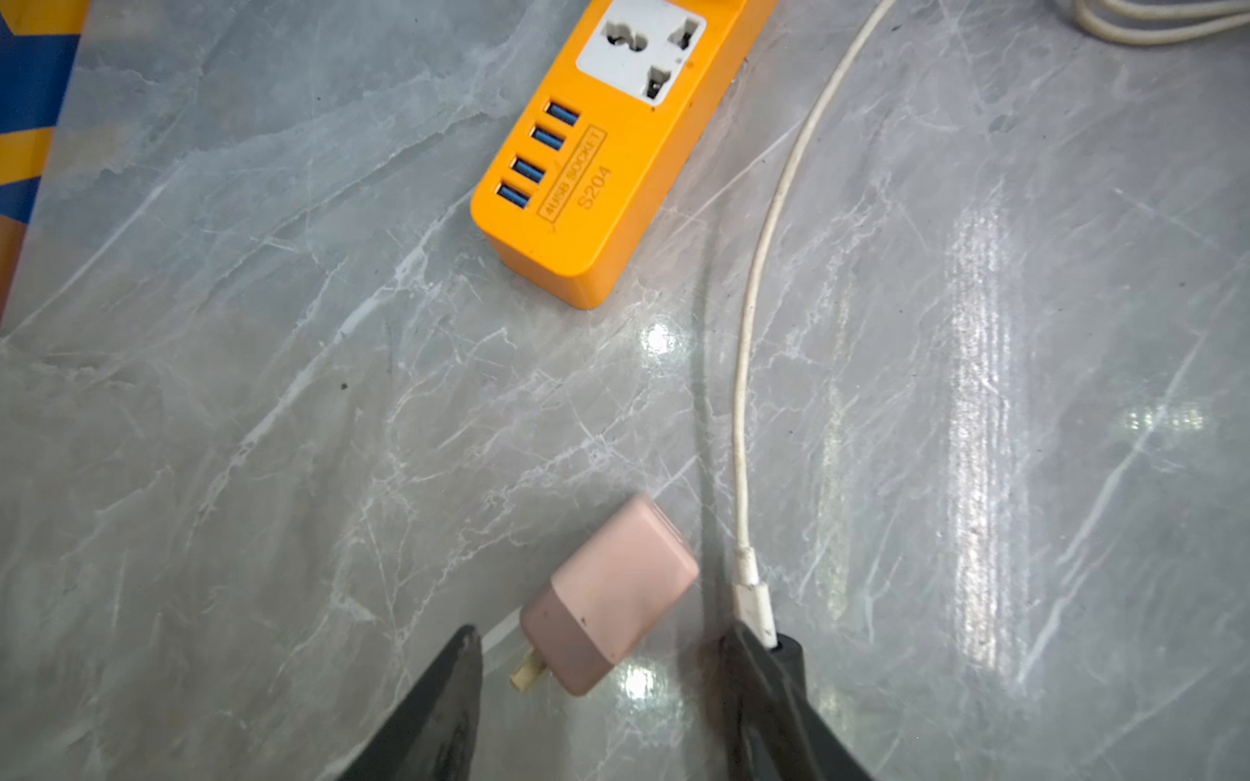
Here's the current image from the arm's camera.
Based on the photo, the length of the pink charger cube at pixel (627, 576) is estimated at 4.8 cm.
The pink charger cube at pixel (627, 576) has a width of 2.6 cm.
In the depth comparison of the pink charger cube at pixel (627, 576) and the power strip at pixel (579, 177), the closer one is the pink charger cube.
